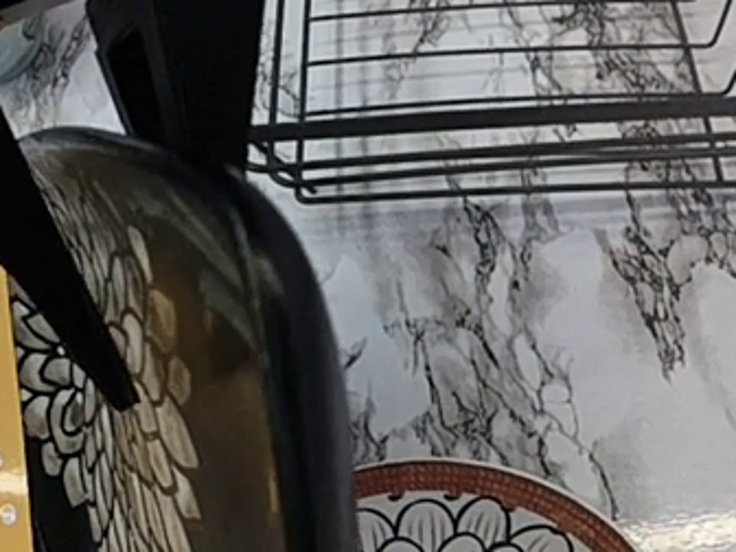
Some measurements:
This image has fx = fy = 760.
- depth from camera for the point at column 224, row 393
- 0.101 m
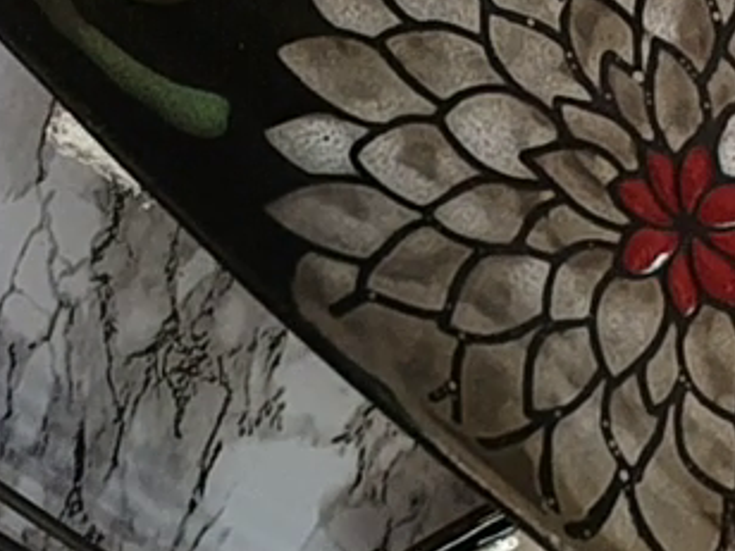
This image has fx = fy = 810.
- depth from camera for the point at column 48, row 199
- 0.166 m
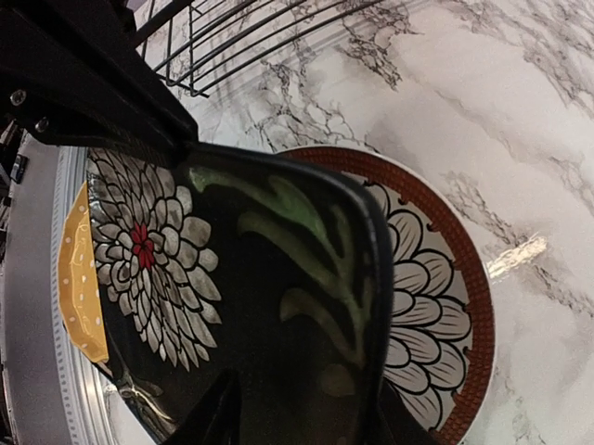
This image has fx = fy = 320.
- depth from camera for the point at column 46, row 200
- 0.472 m
